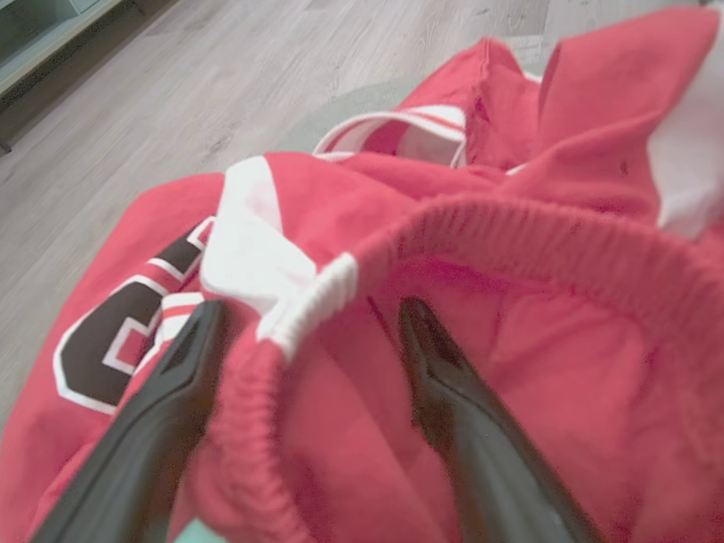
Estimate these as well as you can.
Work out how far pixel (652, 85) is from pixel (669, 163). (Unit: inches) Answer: 0.7in.
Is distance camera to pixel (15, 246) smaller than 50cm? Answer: No.
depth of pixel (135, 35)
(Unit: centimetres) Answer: 170.0cm.
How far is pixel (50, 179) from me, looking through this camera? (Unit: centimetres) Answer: 110.3cm.
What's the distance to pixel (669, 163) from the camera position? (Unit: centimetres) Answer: 10.2cm.
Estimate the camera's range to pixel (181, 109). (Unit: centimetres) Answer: 117.6cm.
